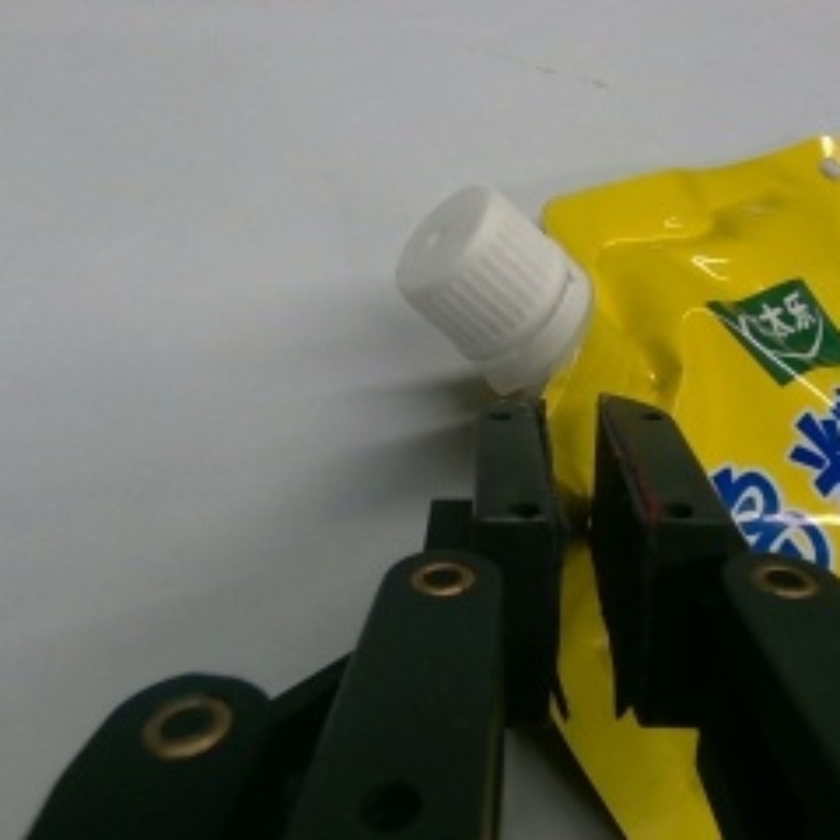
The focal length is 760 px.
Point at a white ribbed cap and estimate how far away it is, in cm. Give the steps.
Location: (488, 285)
Edge pixels: (427, 217), (568, 358)
Apparent size = √((568 − 427)² + (358 − 217)²) = 199 px
Physical size ≈ 2.6 cm
Distance = focal length × physical size ÷ apparent size = 760 × 2.6 ÷ 199 = 9.9 cm
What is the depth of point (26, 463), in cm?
10.1
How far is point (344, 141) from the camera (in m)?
0.15
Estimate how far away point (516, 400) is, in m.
0.10
